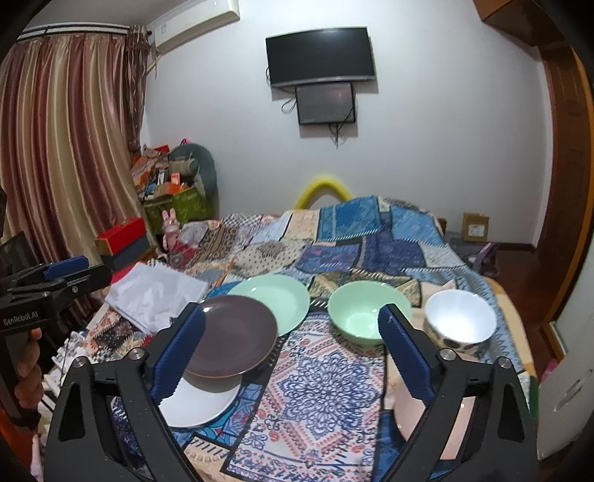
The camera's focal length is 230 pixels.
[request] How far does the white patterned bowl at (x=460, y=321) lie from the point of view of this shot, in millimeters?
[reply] 321 mm
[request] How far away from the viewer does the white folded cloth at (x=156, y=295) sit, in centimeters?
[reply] 72.0 cm
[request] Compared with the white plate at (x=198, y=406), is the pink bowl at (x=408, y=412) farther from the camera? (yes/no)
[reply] no
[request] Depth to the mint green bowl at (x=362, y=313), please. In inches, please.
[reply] 15.6 in
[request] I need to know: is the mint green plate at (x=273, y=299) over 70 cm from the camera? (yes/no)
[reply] no
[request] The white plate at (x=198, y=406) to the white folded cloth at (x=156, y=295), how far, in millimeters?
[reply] 591 mm
